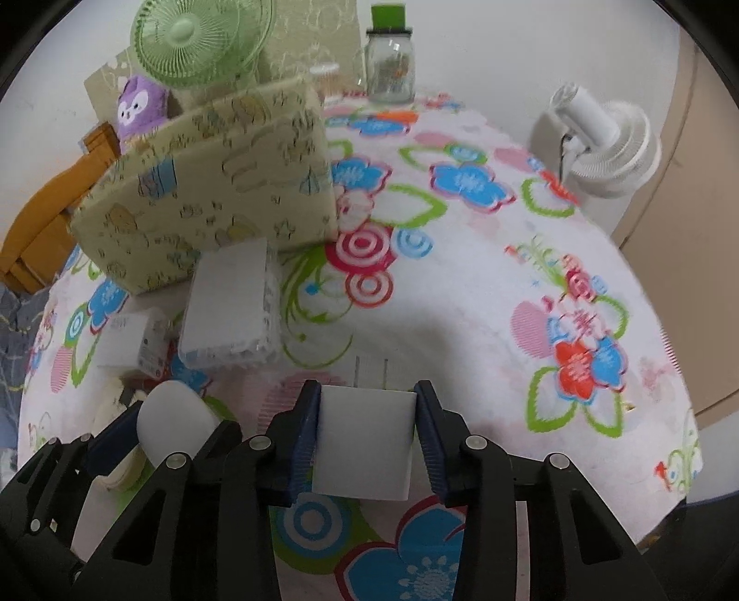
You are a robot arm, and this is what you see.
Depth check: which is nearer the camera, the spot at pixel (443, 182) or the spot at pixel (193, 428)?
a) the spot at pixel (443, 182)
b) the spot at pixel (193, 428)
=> b)
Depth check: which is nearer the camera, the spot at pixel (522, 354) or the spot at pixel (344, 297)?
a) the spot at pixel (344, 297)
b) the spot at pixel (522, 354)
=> b)
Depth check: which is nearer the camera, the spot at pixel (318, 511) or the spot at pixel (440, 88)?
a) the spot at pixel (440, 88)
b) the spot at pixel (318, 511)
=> b)
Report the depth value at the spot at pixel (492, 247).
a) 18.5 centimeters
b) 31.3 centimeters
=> a)
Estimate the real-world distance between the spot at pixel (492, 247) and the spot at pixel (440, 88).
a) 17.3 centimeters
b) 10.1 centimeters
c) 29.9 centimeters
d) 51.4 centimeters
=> d)
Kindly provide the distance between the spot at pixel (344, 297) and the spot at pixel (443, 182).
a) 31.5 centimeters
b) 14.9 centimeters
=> b)
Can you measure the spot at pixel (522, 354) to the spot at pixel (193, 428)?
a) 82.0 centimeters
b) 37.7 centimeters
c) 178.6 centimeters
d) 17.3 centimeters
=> d)
